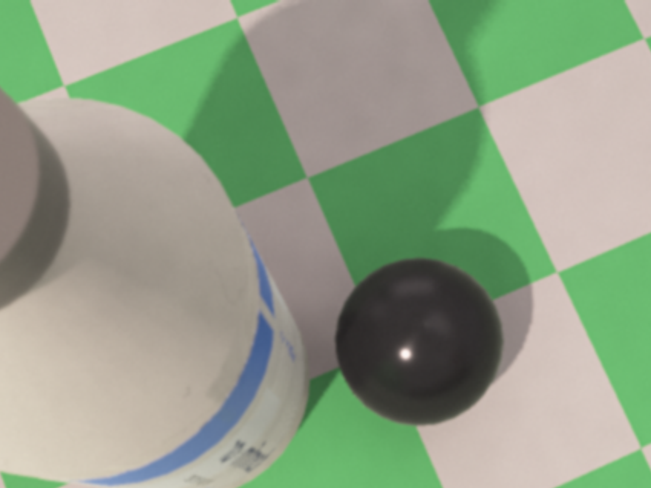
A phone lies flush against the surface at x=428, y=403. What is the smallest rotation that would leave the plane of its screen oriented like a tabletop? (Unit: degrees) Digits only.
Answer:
55
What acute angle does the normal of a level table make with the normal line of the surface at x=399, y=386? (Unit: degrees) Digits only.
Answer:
43
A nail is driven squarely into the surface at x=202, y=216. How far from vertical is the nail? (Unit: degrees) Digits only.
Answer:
63
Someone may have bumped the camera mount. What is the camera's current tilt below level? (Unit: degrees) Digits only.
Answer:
75
